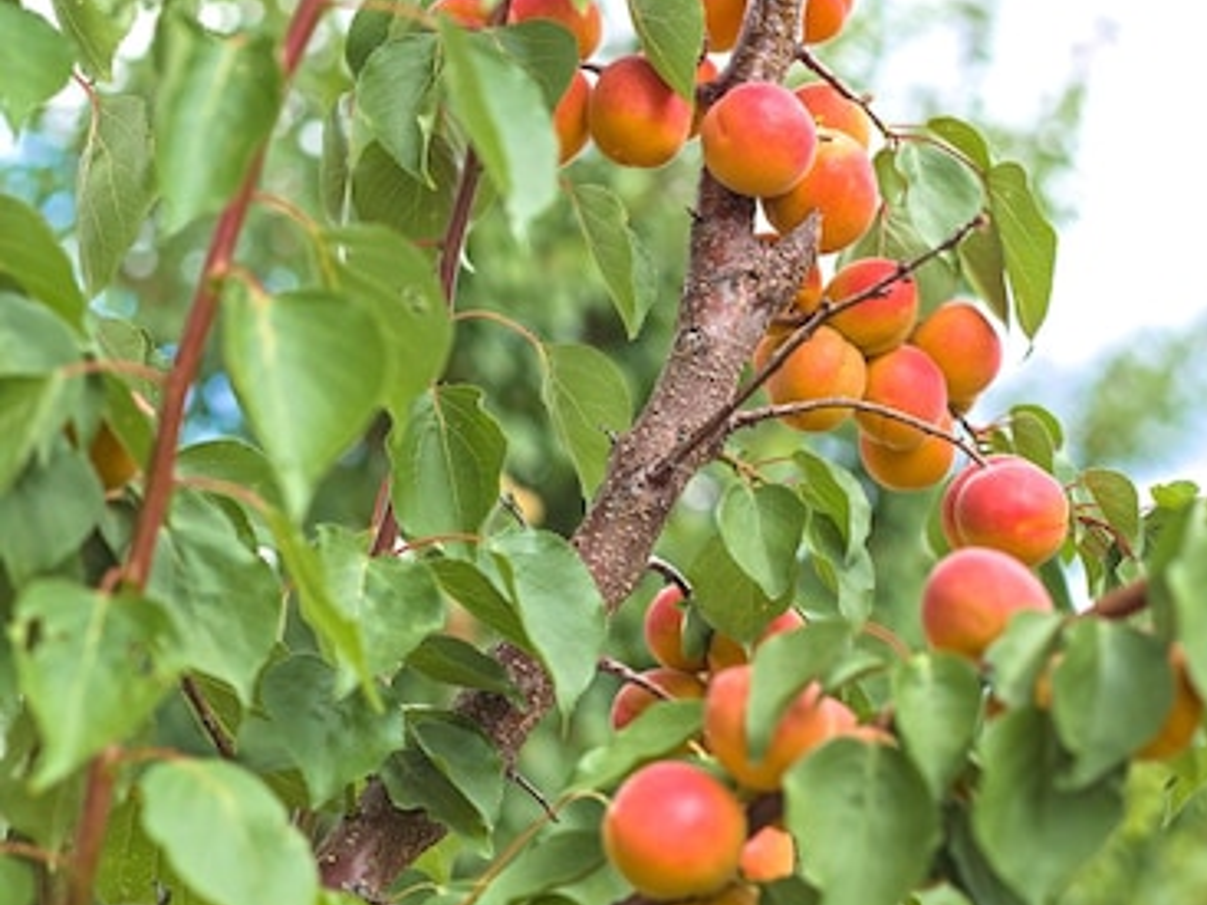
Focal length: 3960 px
Prompt: Estimate, in the real 3D scene, the distance from the red-blushed apricot seen at (781,738) to the green leaf seen at (304,376). Give it in meters.
Response: 0.21

Prompt: Any idea how wide the red-blushed apricot seen at (781,738) is, in meters?
Response: 0.05

Prompt: narrower than 0.057 m, the apricot seen at (672,830)? Return a boolean.
Response: true

Prompt: Give an estimate of the overall length of the green leaf seen at (304,376). Give it in meters.
Response: 0.07

Prompt: how wide would u say the green leaf seen at (304,376) is
Give it in meters.
Response: 0.05

